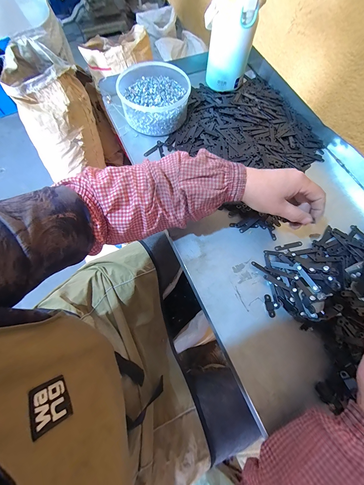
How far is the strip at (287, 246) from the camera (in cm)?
37.8
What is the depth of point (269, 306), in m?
0.333
